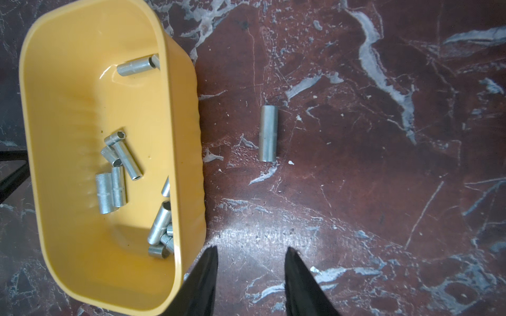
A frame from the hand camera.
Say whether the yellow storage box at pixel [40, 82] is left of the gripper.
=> Yes.
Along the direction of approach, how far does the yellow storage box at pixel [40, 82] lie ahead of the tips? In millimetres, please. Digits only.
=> 124
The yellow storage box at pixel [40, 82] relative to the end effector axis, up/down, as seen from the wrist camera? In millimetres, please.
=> up by 70
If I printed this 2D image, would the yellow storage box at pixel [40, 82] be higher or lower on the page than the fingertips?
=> Higher.
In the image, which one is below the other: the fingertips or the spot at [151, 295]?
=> The spot at [151, 295].
